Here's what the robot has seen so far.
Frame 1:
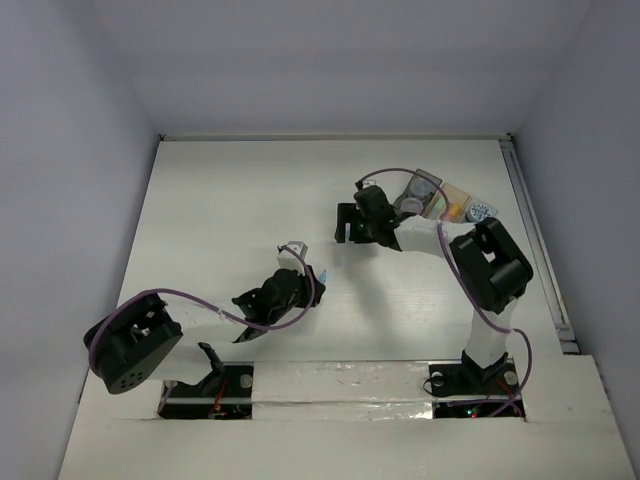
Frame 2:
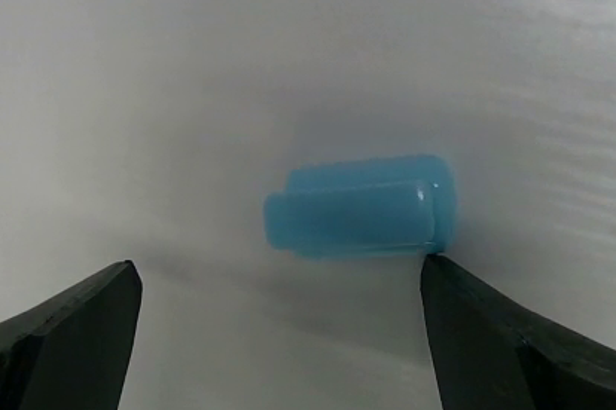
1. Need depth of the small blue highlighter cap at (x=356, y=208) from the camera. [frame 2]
0.139 m
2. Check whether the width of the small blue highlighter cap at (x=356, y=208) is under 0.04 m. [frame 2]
yes
